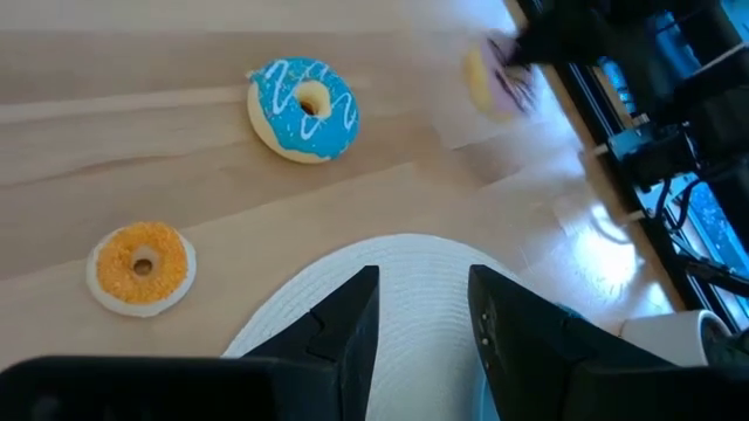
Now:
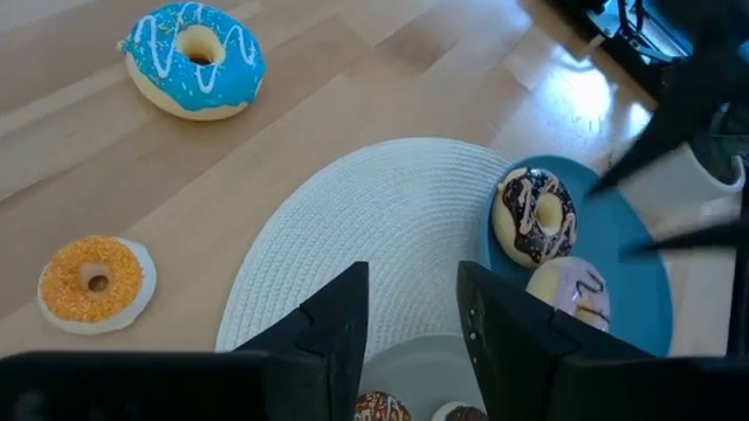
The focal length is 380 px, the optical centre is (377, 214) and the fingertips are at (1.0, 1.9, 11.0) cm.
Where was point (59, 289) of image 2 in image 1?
[113, 261]
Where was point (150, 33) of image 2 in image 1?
[280, 74]
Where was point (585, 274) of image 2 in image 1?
out of view
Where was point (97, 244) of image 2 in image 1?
[161, 233]
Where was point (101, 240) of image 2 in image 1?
[166, 230]
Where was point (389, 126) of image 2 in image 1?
[437, 223]
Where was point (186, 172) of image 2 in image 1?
[256, 197]
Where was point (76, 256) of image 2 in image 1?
[140, 237]
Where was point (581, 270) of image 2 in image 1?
out of view
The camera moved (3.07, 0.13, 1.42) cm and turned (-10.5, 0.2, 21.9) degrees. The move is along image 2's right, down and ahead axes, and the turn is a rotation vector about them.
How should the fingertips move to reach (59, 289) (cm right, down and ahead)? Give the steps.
Match in image 1: (113, 261)
Lens distortion: small
Without the rotation = (113, 261) rotated by (10.5, -0.2, -21.9) degrees = (141, 286)
Shift in x = 141 - 59 = 82 px
Pixels from centre = 141 - 377 = -236 px
Depth = (focal length * move right - pixels from centre * move ahead) / shift = (380 * 3.07 - (-236) * 1.42) / 82 = (1166.6 - (-335.12)) / 82 = 1501.72 / 82 = 18.3 cm
Right of the camera: about -15.5 cm
Down from the camera: about 3.7 cm
Offset = (right, down, depth) - fingertips = (-15.5, 3.7, 18.3) - (1.0, 1.9, 11.0) = (-16.5, 1.8, 7.3) cm
Between the fingers? no
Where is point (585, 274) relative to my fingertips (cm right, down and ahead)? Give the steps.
Match in image 1: out of view, so can't triangulate
Depth: about 26.9 cm
Right of the camera: about 14.9 cm
Down from the camera: about 4.3 cm
Offset = (right, down, depth) - fingertips = (14.9, 4.3, 26.9) - (1.0, 1.9, 11.0) = (13.9, 2.4, 15.9) cm
Between the fingers? no
